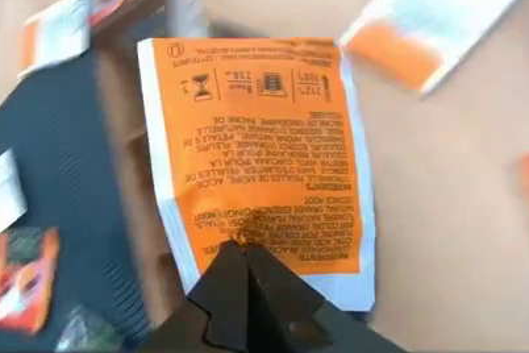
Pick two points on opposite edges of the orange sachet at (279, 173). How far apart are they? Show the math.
Actual size ≈ 6.2 cm
Endpoints: (154, 182), (370, 168)
Apparent size = √((370 - 154)² + (182 - 168)²) = 216 px
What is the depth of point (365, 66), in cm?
26.3
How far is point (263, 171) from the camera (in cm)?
11.0
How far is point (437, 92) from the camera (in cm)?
24.1
